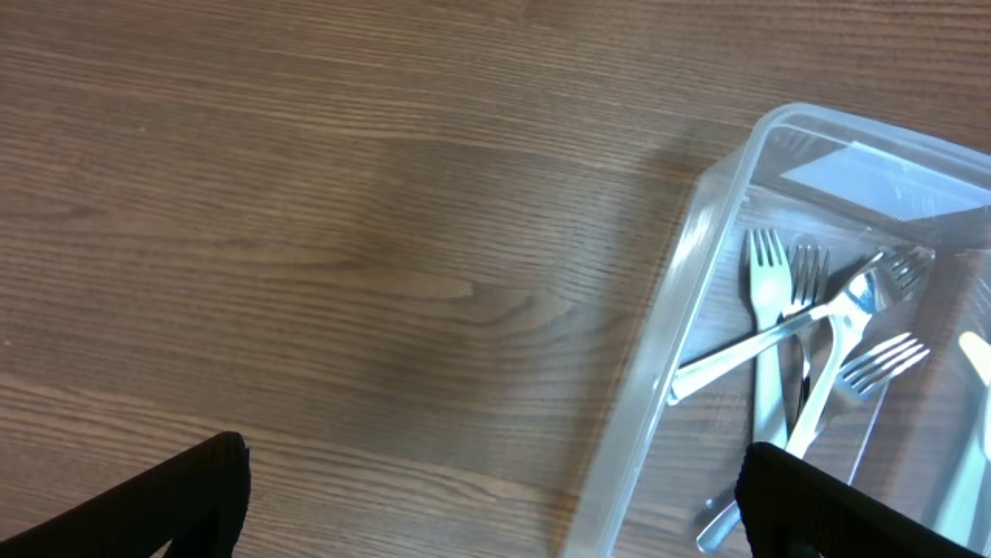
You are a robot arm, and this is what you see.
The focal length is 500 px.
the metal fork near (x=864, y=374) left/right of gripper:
Right.
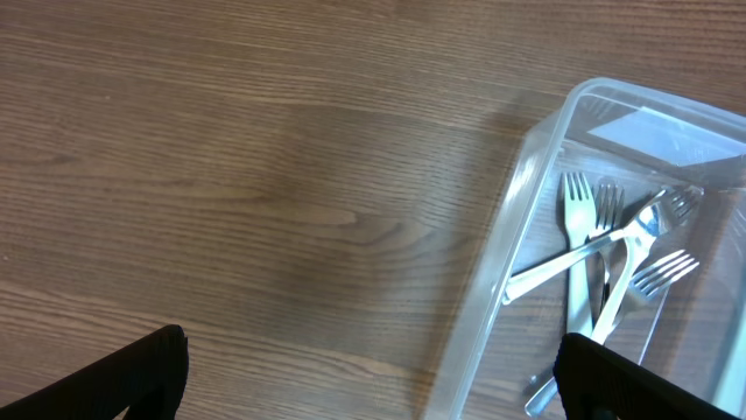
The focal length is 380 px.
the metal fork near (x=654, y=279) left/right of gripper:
Right.
